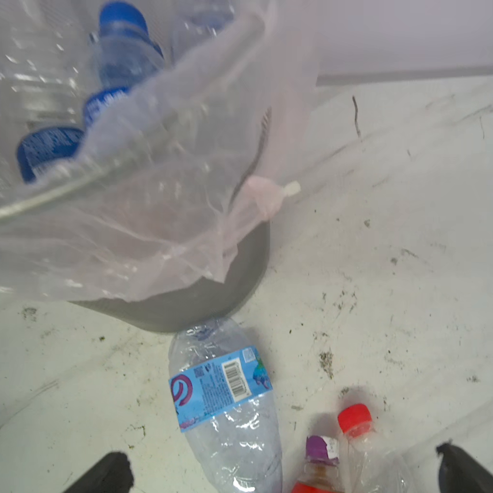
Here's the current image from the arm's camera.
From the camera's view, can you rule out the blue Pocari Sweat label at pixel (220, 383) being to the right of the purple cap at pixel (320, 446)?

yes

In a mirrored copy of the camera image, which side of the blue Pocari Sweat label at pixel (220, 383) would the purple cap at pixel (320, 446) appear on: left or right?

left

